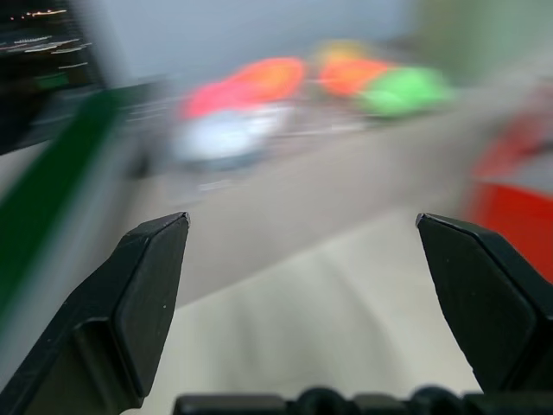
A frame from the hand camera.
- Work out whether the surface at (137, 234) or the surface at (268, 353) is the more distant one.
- the surface at (268, 353)
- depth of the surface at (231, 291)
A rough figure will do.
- 246 millimeters
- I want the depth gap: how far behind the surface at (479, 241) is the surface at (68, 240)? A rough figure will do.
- 130 millimeters
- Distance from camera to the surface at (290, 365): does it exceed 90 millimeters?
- yes
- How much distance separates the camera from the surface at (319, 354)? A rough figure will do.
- 201 millimeters
